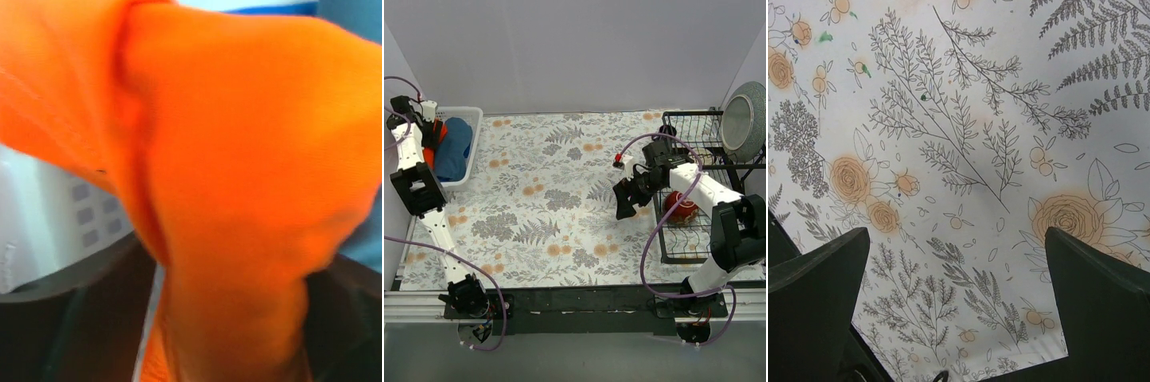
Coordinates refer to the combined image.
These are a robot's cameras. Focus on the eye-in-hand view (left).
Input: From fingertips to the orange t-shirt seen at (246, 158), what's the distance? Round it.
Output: Something like 8 centimetres.
